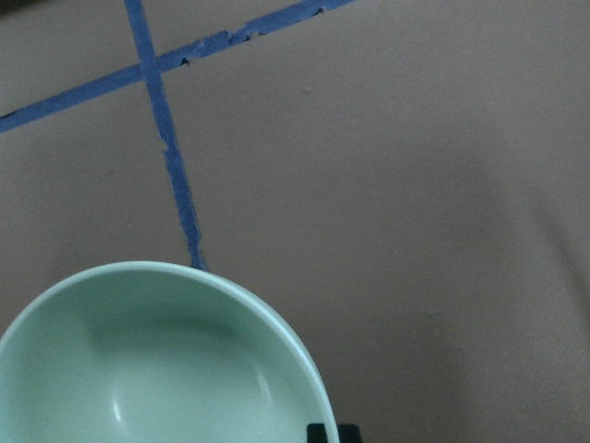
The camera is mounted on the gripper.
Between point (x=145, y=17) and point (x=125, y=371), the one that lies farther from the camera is point (x=145, y=17).
